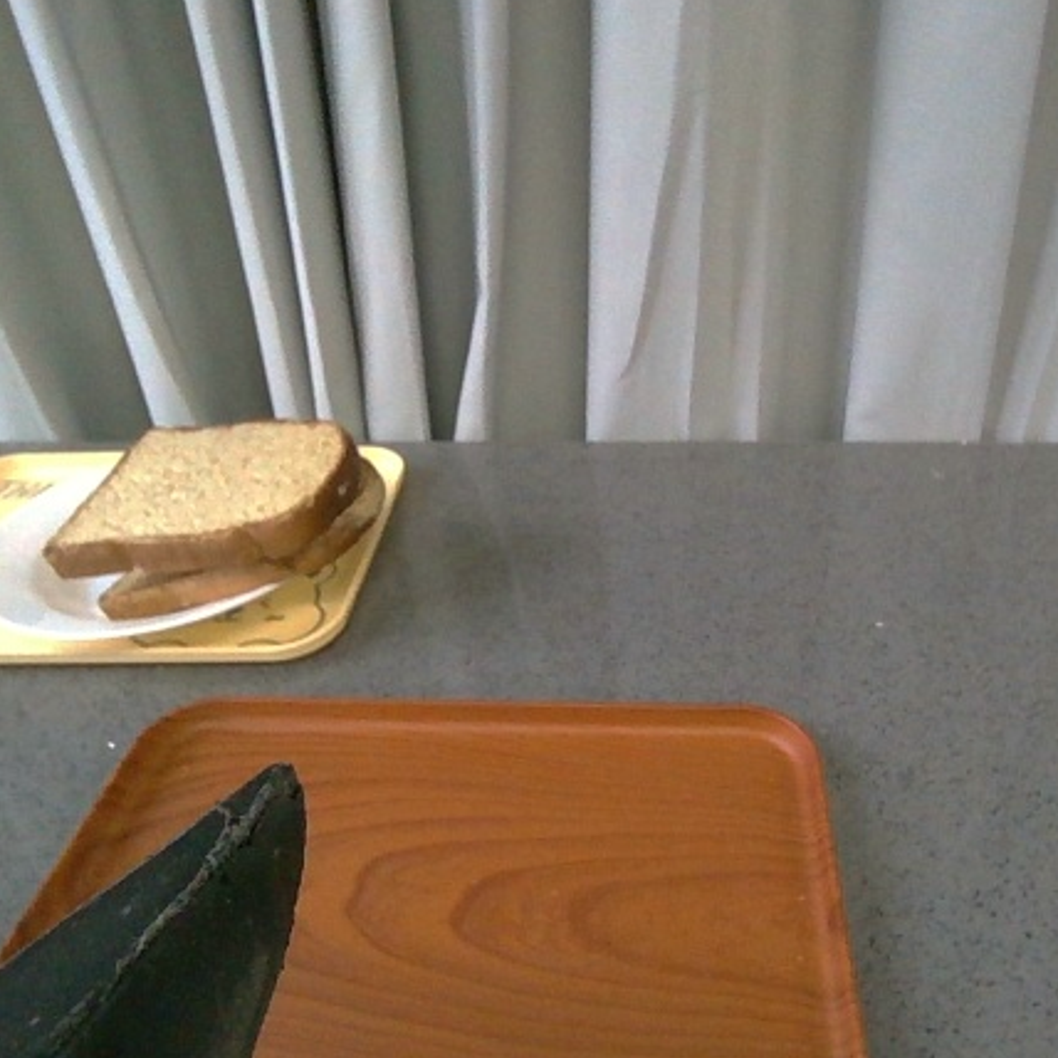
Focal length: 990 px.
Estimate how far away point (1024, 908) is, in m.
0.376
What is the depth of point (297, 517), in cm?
48.2
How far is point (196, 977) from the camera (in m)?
0.078
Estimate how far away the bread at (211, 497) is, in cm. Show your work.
Real size ≈ 14.3 cm
Edge pixels: (79, 506), (358, 487)
Size in pixels = √((358 - 79)² + (506 - 487)²) = 280 px
Distance from the camera = focal length × real size / size in pixels = 990 × 14.3 / 280 = 50.6 cm
